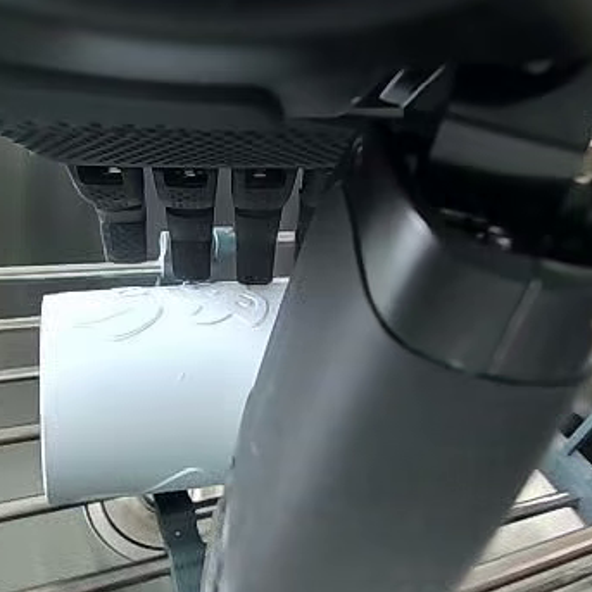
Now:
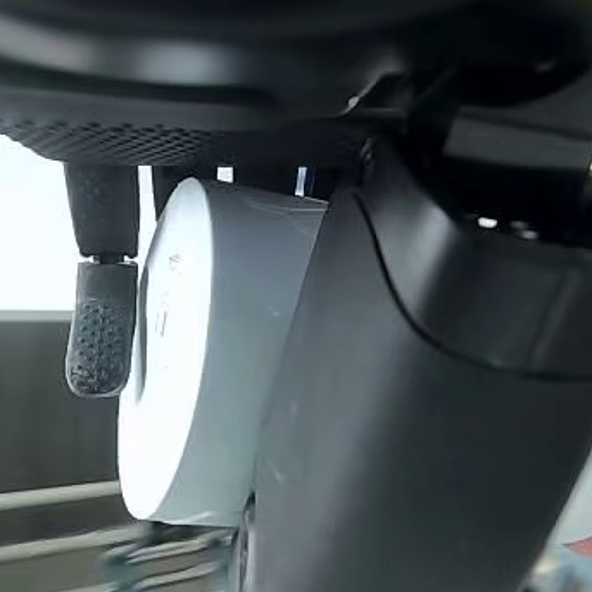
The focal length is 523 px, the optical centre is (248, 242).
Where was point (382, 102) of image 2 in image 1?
on the gripper
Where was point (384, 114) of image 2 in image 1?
on the gripper
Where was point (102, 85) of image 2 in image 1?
on the gripper
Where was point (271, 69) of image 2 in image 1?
on the gripper
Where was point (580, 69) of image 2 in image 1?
on the gripper
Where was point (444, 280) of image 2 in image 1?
on the gripper
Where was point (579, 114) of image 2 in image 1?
on the gripper
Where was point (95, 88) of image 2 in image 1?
on the gripper
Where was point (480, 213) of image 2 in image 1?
on the gripper
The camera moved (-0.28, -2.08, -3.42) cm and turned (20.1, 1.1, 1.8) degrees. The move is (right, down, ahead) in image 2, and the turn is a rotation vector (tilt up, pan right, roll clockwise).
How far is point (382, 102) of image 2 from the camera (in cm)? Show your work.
Match in image 1: it moves with the camera, so can't triangulate
Depth ≈ 7.2 cm
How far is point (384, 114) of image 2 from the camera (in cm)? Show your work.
Match in image 1: it moves with the camera, so can't triangulate
Depth ≈ 7.4 cm
